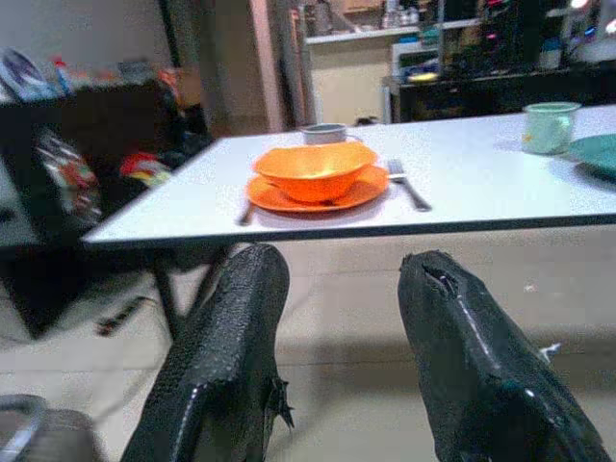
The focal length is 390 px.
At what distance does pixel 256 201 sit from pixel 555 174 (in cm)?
43.5

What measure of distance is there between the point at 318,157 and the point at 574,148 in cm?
38.6

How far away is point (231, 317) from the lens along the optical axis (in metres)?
0.068

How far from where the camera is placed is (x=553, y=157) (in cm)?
63.7

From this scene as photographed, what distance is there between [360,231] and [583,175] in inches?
13.40

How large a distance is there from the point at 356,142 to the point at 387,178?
0.070 metres

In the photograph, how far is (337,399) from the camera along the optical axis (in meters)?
1.015

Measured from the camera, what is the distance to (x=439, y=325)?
74mm

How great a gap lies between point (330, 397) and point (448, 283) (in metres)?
1.037

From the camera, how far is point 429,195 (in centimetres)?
54.6

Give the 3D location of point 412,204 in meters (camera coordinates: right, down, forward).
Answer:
(0.133, -0.037, 0.520)

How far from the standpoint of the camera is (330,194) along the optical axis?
51.2cm

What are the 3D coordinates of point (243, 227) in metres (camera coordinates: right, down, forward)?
(-0.092, -0.006, 0.527)

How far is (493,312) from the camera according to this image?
0.068 metres

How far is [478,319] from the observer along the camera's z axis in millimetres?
66

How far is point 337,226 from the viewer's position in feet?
1.611

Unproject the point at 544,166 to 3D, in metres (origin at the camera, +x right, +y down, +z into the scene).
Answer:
(0.356, -0.100, 0.597)

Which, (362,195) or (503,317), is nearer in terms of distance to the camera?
(503,317)

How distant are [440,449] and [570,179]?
0.584m
